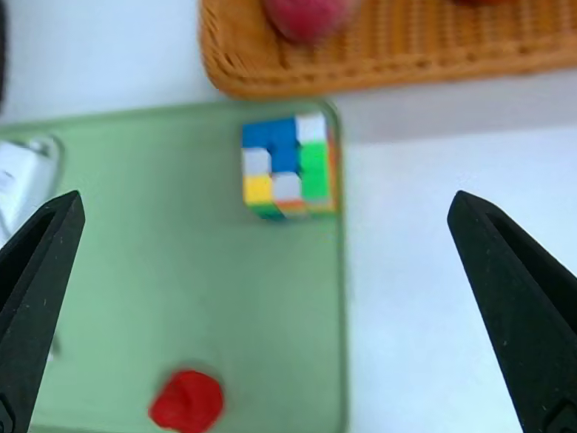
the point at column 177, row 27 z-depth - 42.7 centimeters
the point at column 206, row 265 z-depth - 36.9 centimeters
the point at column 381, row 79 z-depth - 28.8 centimeters
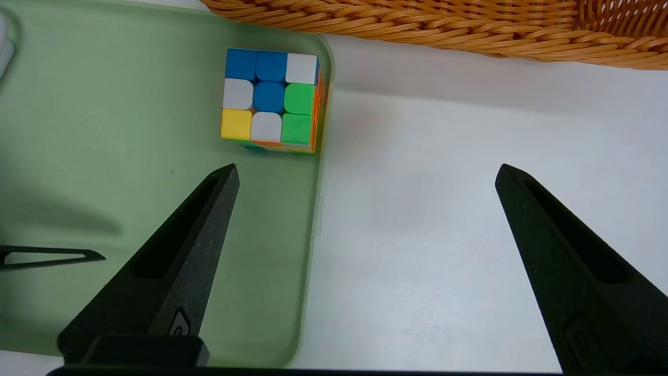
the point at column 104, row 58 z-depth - 26.5 centimeters
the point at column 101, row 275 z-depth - 26.1 centimeters
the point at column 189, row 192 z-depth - 26.5 centimeters
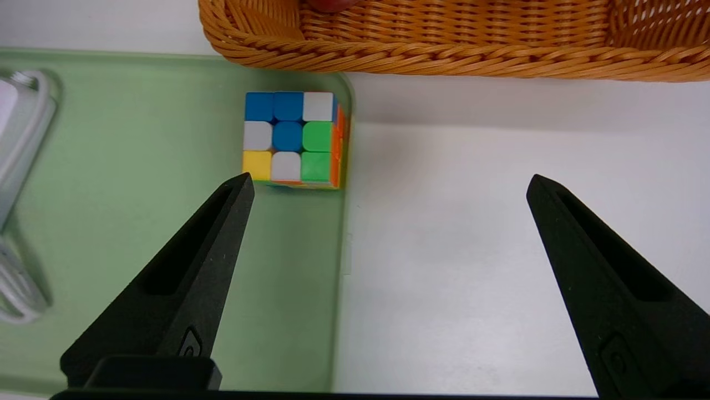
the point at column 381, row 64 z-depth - 19.3 centimeters
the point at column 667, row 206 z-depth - 26.6 centimeters
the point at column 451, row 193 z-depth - 27.5 centimeters
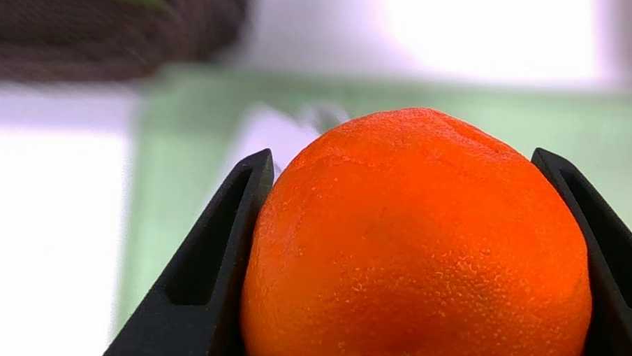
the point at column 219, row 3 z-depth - 25.1 centimeters
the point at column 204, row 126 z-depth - 30.7 centimeters
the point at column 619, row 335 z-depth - 7.3 centimeters
